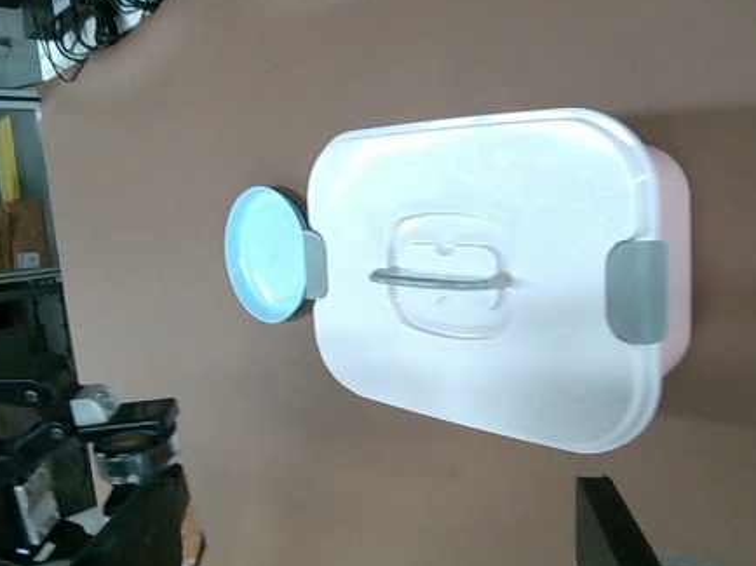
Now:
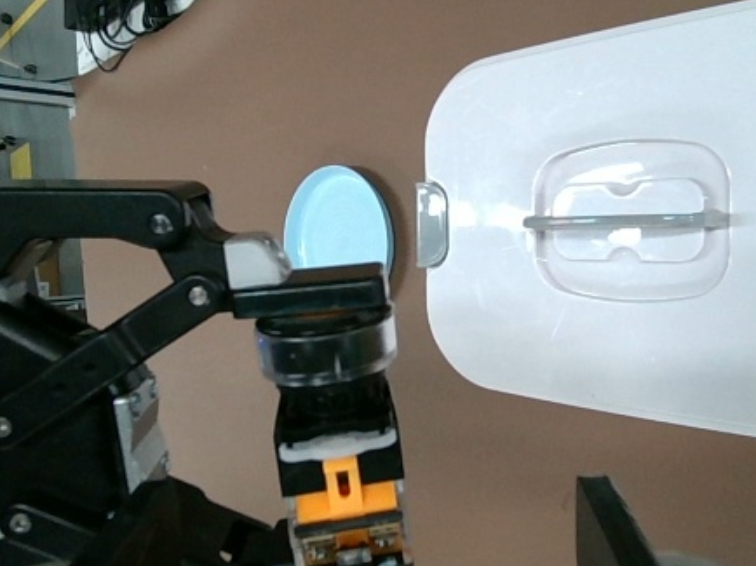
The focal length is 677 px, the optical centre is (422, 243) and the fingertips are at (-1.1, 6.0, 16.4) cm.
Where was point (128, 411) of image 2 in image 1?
[24, 493]
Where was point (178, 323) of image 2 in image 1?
[46, 446]
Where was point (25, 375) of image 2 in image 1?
out of view
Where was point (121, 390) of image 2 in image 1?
[19, 481]
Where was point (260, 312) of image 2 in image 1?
[95, 439]
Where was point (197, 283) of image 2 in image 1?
[54, 426]
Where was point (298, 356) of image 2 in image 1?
[116, 467]
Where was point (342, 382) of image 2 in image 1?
[141, 477]
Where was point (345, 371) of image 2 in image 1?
[141, 472]
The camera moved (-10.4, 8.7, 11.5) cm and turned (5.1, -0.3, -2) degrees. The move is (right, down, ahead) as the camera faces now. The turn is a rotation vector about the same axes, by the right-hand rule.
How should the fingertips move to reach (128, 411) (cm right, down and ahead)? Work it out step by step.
Same point in image 1: (24, 493)
Lens distortion: small
Without the rotation = (24, 493) rotated by (-5.1, 0.3, 2) degrees = (4, 548)
Disparity in y = 548 - 411 = 137 px
Pixels from centre = 548 - 243 = 305 px
Depth = (focal length × move down - pixels from centre × move ahead) / disparity = (677 × 8.7 - 305 × 11.5) / 137 = (5889.9 - 3507.5) / 137 = 2382.4 / 137 = 17.4 cm
Right of the camera = (x - centre x) × depth / focal length = (128 - 422) × 17.4 / 677 = -7.6 cm
Down from the camera = (y - centre y) × depth / focal length = (411 - 243) × 17.4 / 677 = 4.3 cm
Offset = (right, down, depth) - fingertips = (-7.6, 4.3, 17.4) - (-1.1, 6.0, 16.4) = (-6.5, -1.7, 1.0) cm
Would closing now pinch that exact spot? no
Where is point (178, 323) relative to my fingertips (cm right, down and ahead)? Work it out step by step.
Same point in image 1: (46, 446)
Lens distortion: small
Without the rotation = (46, 446) rotated by (-5.1, 0.3, 2) degrees = (31, 499)
Disparity in y = 499 - 323 = 176 px
Pixels from centre = 499 - 243 = 256 px
Depth = (focal length × move down - pixels from centre × move ahead) / disparity = (677 × 8.7 - 256 × 11.5) / 176 = (5889.9 - 2944) / 176 = 2945.9 / 176 = 16.7 cm
Right of the camera = (x - centre x) × depth / focal length = (178 - 422) × 16.7 / 677 = -6.0 cm
Down from the camera = (y - centre y) × depth / focal length = (323 - 243) × 16.7 / 677 = 2.0 cm
Offset = (right, down, depth) - fingertips = (-6.0, 2.0, 16.7) - (-1.1, 6.0, 16.4) = (-4.9, -4.0, 0.3) cm
Would closing now pinch that exact spot? no
